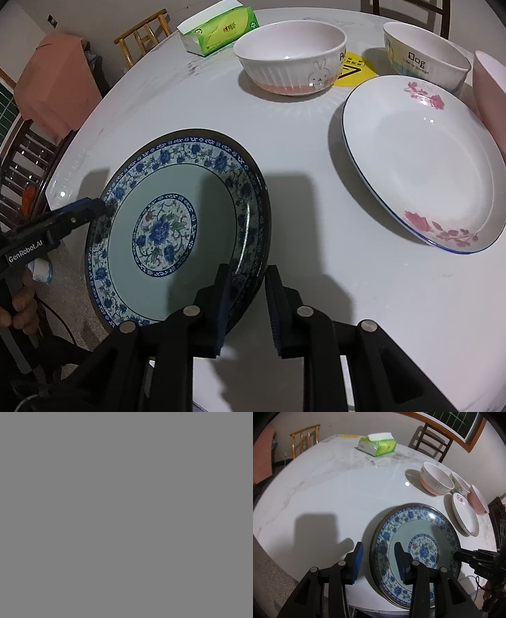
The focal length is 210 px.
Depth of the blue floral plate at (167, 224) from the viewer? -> Estimated at 16.9 centimeters.
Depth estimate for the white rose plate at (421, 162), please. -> Somewhere near 13.6 centimeters.
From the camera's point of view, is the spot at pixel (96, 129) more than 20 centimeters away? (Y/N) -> Y.
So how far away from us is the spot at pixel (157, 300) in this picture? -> Its depth is about 14.3 centimeters.
